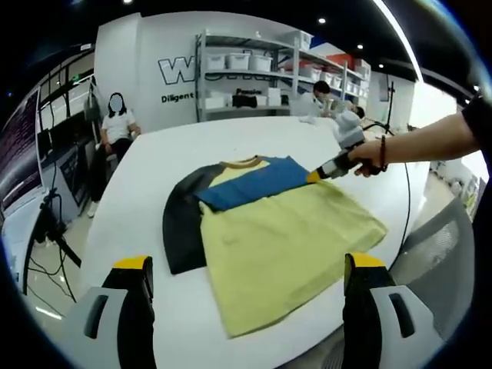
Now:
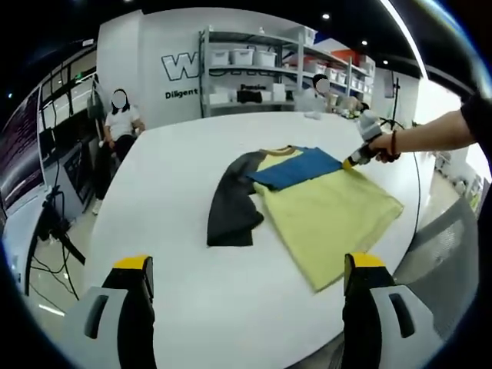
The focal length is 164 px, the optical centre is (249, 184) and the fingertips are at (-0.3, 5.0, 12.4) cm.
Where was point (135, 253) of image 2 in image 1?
[133, 254]
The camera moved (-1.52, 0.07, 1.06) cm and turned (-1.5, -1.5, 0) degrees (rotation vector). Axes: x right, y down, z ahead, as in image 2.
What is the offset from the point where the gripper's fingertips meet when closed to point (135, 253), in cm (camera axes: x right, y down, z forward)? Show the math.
Match in image 1: (133, 254)
Lens distortion: too large to triangulate
Depth by eye: about 21.5 cm
Right of the camera: about -19.9 cm
Down from the camera: about 12.0 cm
Offset = (right, down, depth) - fingertips = (-19.9, 12.0, 21.5) - (-0.3, 5.0, 12.4) = (-19.6, 7.0, 9.1) cm
Is that point where the fingertips would close? no
